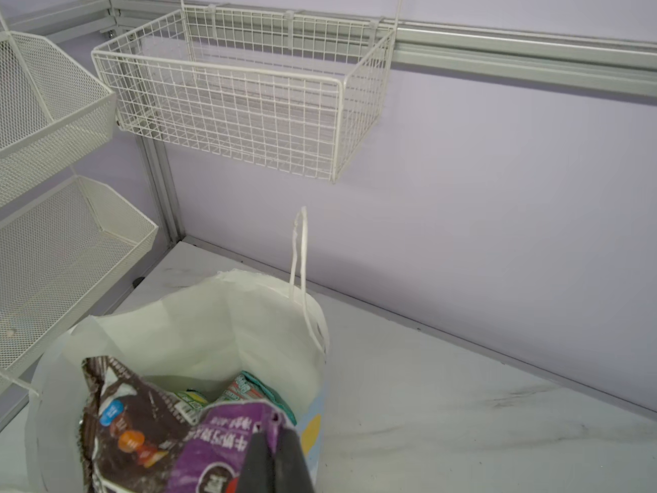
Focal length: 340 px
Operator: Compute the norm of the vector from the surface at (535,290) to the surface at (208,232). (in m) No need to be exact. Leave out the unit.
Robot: 0.56
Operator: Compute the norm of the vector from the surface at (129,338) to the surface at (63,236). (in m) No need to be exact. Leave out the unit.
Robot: 0.27
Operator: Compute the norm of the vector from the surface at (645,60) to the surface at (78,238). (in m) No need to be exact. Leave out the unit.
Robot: 0.65
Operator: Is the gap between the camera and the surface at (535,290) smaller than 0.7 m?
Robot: Yes.
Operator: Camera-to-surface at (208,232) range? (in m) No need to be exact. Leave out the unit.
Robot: 0.69
